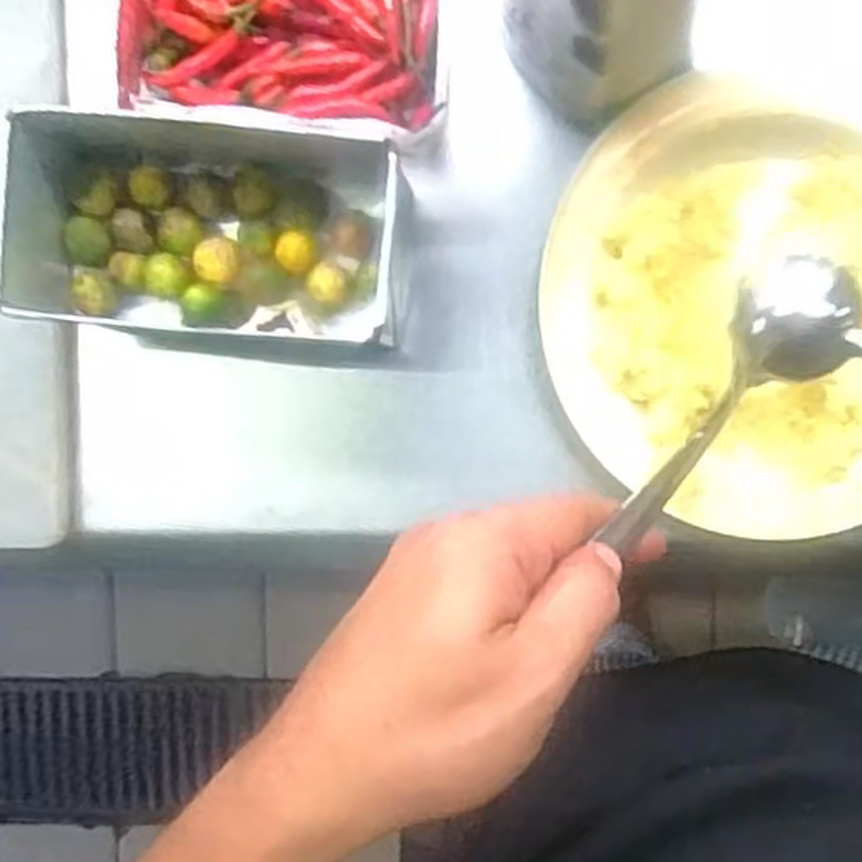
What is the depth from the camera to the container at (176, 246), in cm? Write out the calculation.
Edges: (0, 214), (402, 254)
True size parallel to the image plane ≈ 18.2 cm
Size in the image = √((402 − 0)² + (254 − 214)²) = 404 px
Focal length ≈ 1000 px
Distance from the camera = focal length × true size ÷ size in the image = 1000 × 18.2 ÷ 404 = 45.0 cm
